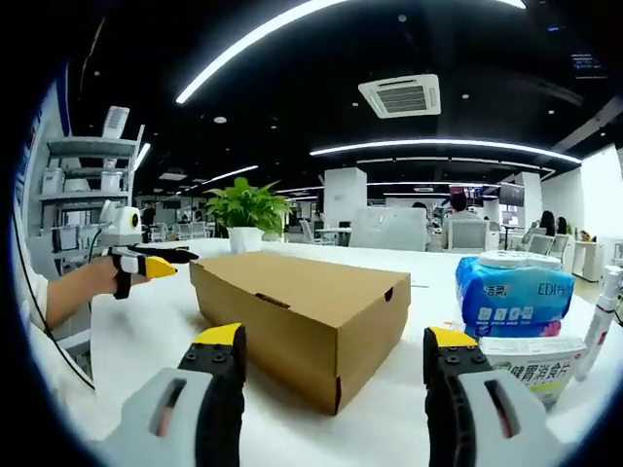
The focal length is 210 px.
In this photo, does point (x=251, y=245) lie less than 1 metre from the point the shot was taken from?
yes
In this photo, does point (x=386, y=108) lie less than 6 metres from the point the shot was taken from?
yes
In this photo, does point (x=309, y=198) lie less than 10 metres from the point the shot was taken from?
yes
